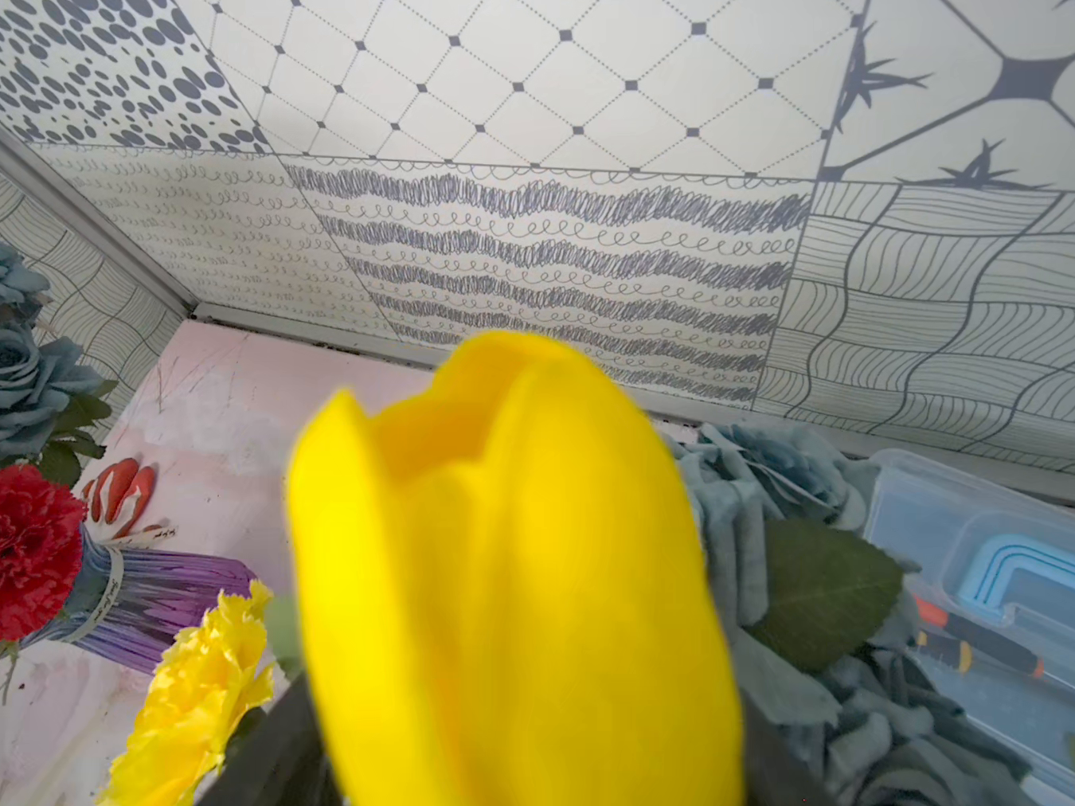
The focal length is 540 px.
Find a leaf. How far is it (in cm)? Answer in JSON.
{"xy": [835, 581], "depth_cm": 14.0}
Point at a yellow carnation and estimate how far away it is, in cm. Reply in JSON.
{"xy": [214, 684], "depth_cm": 16.1}
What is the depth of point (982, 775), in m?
0.13
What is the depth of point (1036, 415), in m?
0.40
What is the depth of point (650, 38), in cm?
27.5
